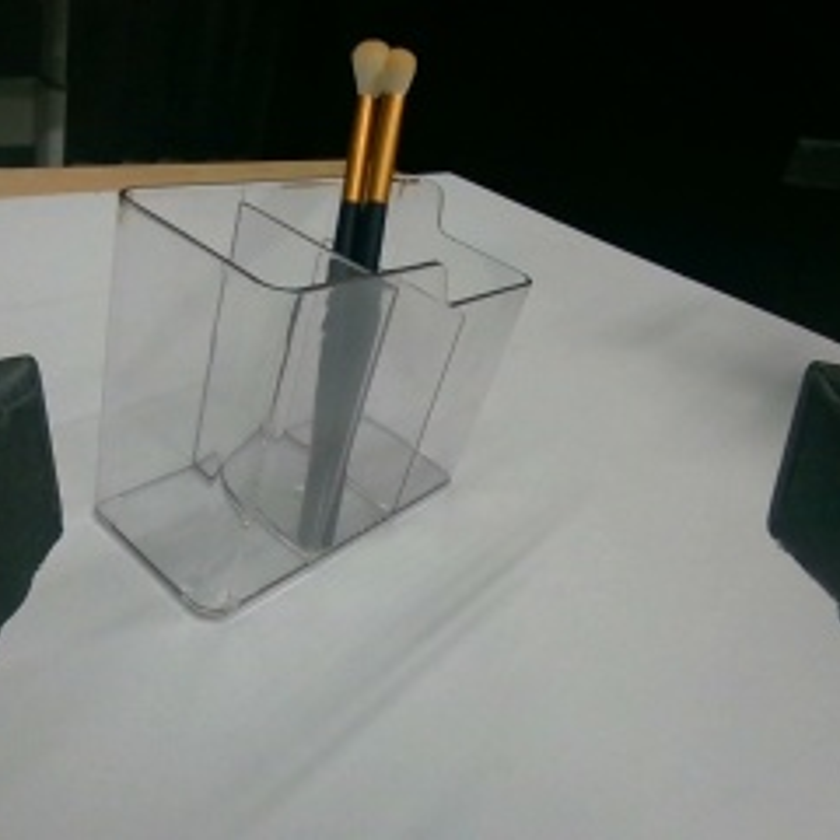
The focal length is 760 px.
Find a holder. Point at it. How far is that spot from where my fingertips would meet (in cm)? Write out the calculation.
Where the fingertips would meet: pixel (393, 387), depth ~ 10.8 cm
Holder: pixel (302, 372), depth ~ 17.8 cm
Forward = object depth - fingertip depth = 17.8 - 10.8 = 7.0 cm
Right of the fingertips ~ -1.8 cm
Down from the fingertips ~ -0.6 cm
Straight-line distance = sqrt(forward**2 + right**2 + down**2) = sqrt(7.0**2 + (-1.8)**2 + (-0.6)**2) = 7.3 cm
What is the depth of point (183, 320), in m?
0.18
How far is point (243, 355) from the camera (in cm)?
17.0
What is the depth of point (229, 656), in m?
0.20
